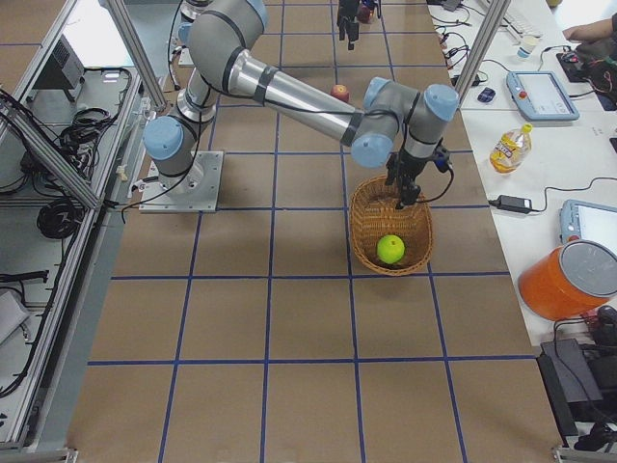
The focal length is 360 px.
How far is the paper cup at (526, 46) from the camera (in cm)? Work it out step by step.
Edges: (521, 56), (532, 35)
True size ≈ 11.6 cm
Size in pixels = √((532 - 521)² + (56 - 35)²) = 24 px
Depth = focal length · true size / size in pixels = 360 · 11.6 / 24 = 174.0 cm
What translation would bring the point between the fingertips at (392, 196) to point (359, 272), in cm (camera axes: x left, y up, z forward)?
8.6, -22.4, 6.4
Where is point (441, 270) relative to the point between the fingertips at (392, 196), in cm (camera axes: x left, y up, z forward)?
-16.1, -21.8, 6.6
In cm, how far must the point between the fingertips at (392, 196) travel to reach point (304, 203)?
31.6
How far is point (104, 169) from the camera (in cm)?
211.3
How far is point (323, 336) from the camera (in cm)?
97.9
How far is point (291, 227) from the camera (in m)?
1.151
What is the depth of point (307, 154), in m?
1.301
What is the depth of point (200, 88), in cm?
95.9
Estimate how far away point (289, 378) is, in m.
0.928
